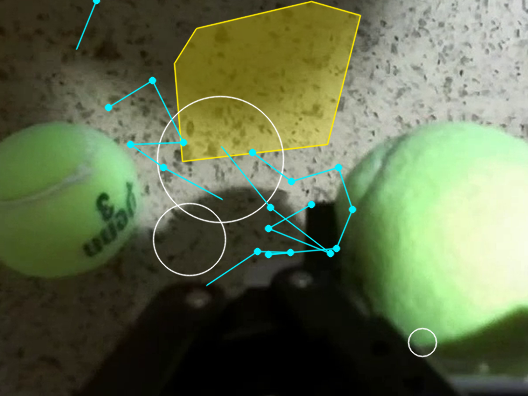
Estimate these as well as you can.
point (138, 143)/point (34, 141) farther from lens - Point (138, 143)
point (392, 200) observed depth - 14 centimeters
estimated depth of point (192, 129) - 32 centimeters
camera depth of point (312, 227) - 15 centimeters
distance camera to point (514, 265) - 13 centimeters
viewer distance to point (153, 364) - 10 centimeters
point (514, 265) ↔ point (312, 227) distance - 4 centimeters
